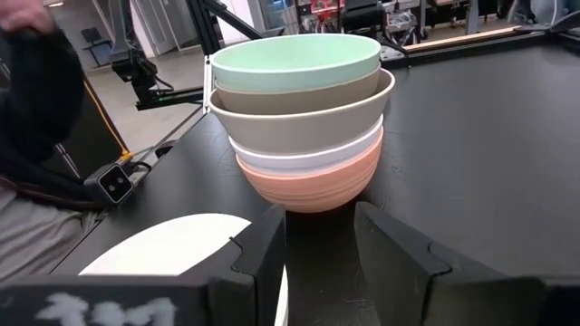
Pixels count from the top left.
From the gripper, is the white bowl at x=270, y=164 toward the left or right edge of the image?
Left
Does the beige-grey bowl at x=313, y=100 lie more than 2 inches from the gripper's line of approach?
No
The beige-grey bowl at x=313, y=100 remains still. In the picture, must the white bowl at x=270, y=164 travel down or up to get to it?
Up
